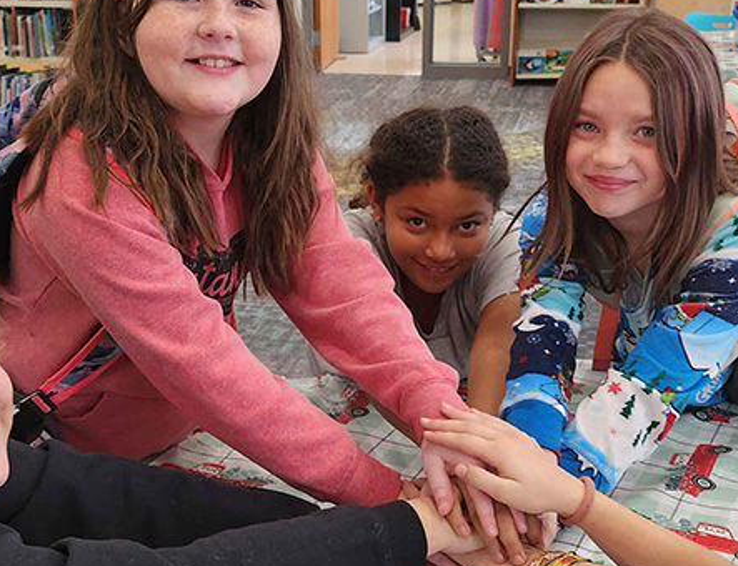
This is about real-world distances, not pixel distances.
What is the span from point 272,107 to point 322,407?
47 cm

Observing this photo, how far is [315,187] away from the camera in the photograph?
146 cm

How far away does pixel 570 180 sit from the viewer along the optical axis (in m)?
1.50

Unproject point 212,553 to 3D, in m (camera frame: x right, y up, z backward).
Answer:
(-0.14, -0.24, -1.00)

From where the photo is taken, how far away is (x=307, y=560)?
3.39 feet

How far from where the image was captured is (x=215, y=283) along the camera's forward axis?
1.46 m

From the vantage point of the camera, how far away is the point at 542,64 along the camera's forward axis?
7.56 meters

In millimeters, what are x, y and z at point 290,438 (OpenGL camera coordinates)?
(-90, -178, -1293)

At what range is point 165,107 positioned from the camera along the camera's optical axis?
1341 mm

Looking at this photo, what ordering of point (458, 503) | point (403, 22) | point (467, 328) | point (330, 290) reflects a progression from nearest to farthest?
point (458, 503), point (330, 290), point (467, 328), point (403, 22)

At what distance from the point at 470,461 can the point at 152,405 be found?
478 mm

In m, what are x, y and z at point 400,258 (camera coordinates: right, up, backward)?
(0.05, 0.04, -1.81)

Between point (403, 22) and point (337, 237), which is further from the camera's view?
point (403, 22)

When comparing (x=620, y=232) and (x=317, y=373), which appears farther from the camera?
(x=317, y=373)

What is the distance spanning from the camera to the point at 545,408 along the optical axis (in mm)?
1431

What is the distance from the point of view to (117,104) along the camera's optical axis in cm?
132

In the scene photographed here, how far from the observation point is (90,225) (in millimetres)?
1258

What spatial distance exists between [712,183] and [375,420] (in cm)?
55

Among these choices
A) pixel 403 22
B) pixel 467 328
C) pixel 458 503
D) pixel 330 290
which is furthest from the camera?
pixel 403 22

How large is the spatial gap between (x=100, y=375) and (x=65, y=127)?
336 mm

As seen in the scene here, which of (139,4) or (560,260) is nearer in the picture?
(139,4)

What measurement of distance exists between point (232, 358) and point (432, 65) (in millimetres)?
6892

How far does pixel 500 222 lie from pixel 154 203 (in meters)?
0.74
